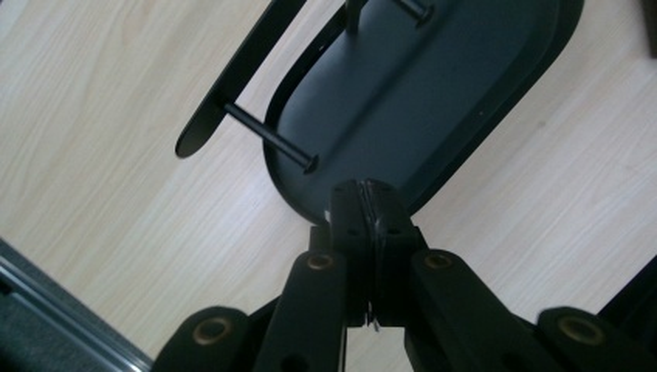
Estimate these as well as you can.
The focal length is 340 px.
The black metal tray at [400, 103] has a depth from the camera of 291mm.
